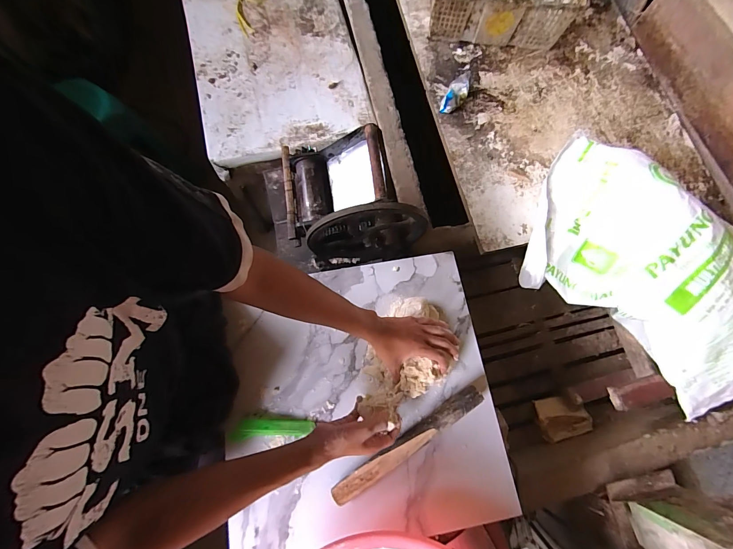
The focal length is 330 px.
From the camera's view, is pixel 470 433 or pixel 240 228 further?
pixel 470 433

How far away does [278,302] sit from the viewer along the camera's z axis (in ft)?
1.43

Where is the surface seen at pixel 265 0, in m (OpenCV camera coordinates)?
(-0.347, -0.942, 1.143)

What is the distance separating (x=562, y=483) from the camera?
2.535ft

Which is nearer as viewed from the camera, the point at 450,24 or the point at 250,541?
the point at 250,541

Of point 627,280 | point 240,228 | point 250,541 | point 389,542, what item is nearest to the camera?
point 240,228

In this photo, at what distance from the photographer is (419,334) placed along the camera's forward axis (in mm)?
571

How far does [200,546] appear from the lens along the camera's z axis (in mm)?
1784

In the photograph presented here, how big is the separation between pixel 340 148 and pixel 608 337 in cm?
100.5

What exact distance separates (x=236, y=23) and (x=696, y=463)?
236.9 cm

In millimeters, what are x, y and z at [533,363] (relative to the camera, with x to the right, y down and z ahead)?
(518, 279, 1012)

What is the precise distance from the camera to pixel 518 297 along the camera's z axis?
1056 millimetres

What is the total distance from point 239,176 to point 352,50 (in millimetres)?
572

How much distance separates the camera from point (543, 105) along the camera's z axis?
105.4 cm

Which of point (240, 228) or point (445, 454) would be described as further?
point (445, 454)

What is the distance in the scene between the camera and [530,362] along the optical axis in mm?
1013

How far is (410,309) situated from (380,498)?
33.4 cm

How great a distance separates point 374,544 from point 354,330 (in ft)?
1.00

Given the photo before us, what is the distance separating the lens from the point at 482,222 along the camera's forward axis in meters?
0.94

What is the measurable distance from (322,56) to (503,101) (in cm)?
61.8

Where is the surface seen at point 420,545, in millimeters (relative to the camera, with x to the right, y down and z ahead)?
(77, 389, 468)

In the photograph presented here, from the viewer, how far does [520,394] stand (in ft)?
3.21

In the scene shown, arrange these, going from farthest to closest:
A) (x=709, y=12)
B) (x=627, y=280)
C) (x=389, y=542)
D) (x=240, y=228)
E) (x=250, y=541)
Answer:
1. (x=709, y=12)
2. (x=627, y=280)
3. (x=250, y=541)
4. (x=389, y=542)
5. (x=240, y=228)
